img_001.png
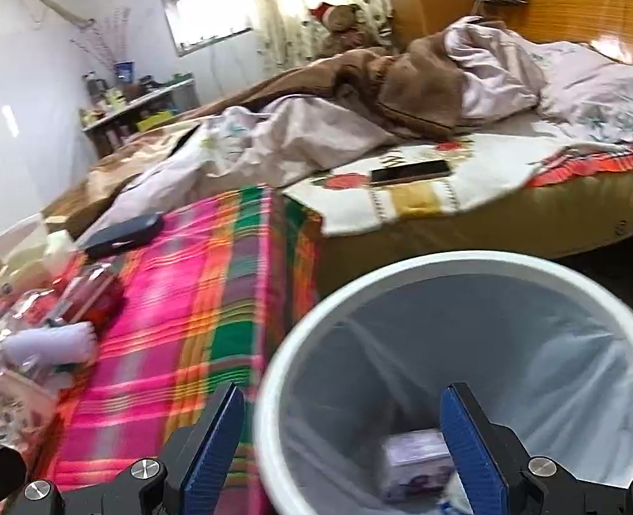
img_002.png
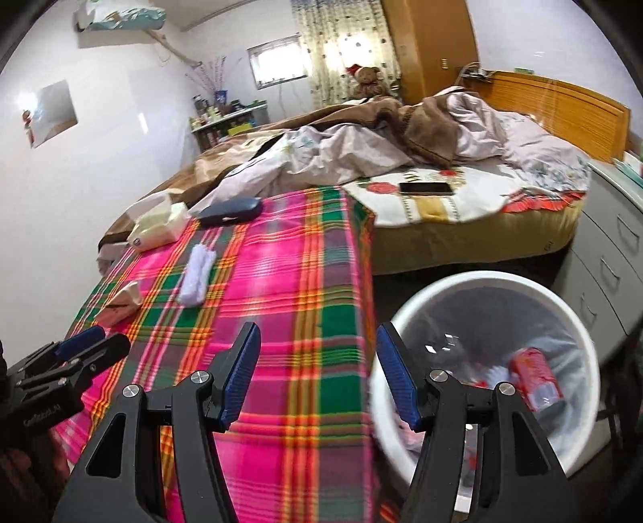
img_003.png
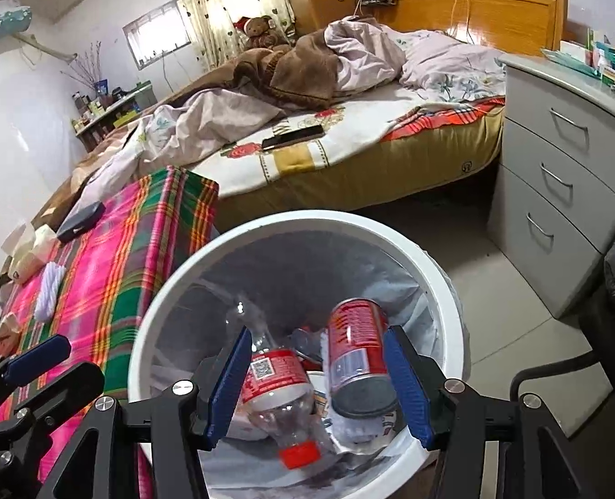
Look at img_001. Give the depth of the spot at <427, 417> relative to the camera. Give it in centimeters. Around 32.3 centimetres.
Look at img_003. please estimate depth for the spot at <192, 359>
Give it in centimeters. Around 23.5 centimetres.
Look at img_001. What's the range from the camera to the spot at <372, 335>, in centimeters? Around 29.6 centimetres.
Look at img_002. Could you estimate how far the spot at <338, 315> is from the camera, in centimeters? Around 24.4 centimetres.
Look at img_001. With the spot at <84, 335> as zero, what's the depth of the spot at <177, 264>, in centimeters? Around 13.2 centimetres.
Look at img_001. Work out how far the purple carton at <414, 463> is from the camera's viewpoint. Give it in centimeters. Around 25.9 centimetres.
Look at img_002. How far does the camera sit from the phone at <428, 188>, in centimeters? Around 62.9 centimetres.
